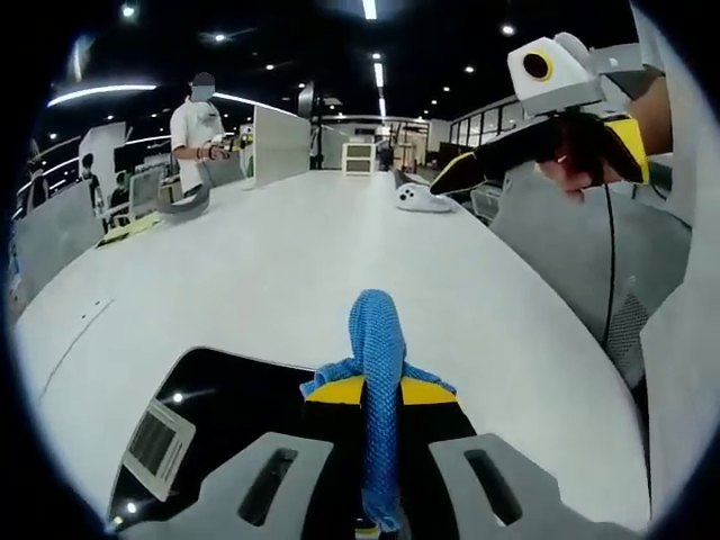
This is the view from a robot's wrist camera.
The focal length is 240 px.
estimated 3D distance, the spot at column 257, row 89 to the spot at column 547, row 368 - 616.5 centimeters
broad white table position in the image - column 304, row 260
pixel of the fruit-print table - Not found
